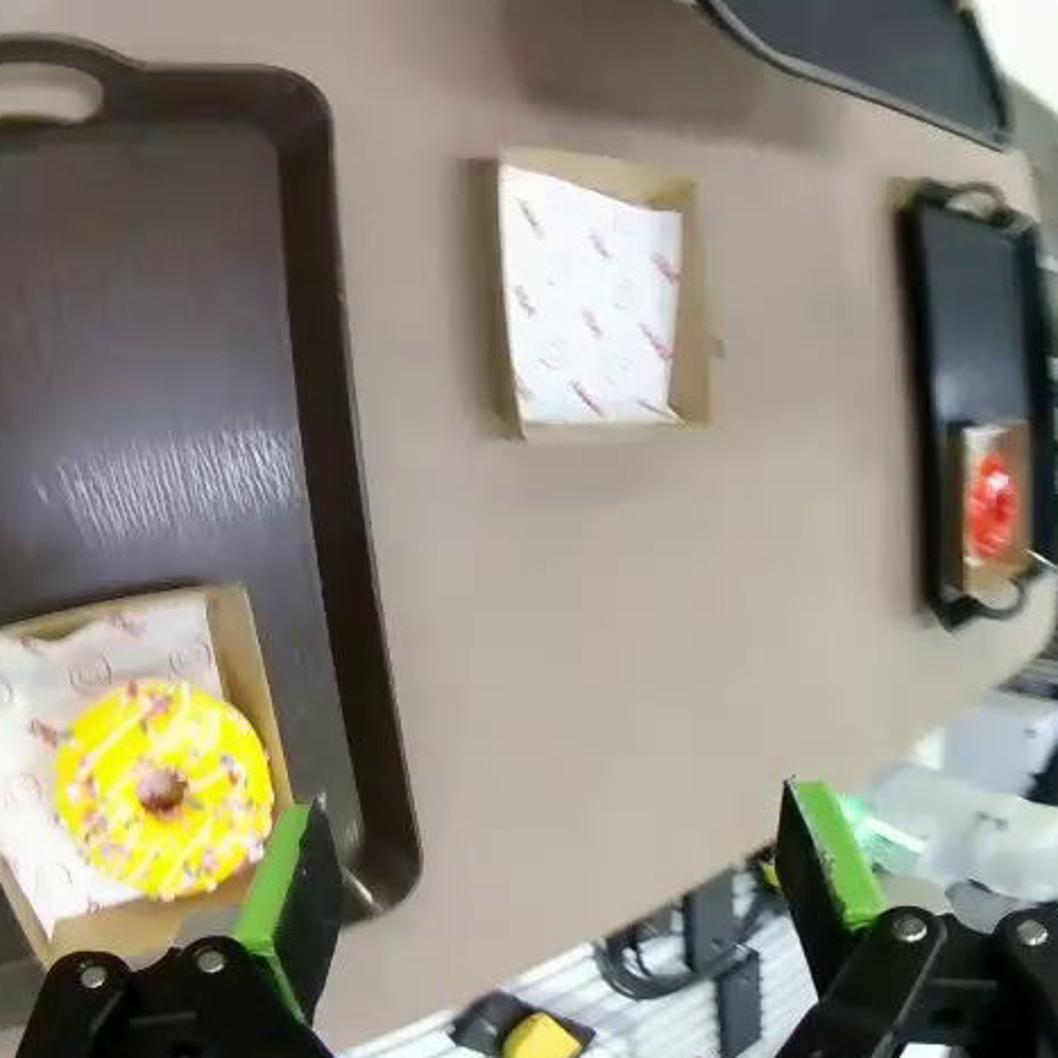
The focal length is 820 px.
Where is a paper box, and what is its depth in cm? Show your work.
Location: (599, 257)
Edges: (596, 156), (605, 437)
Size in pixels = √((605 − 596)² + (437 − 156)²) = 281 px
Physical size ≈ 15.2 cm
Distance from the camera = focal length × physical size ÷ size in pixels = 820 × 15.2 ÷ 281 = 44.4 cm
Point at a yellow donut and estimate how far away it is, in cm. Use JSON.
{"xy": [166, 798], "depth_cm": 28.8}
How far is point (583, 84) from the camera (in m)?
0.42
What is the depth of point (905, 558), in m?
0.65
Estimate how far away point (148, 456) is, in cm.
30.4
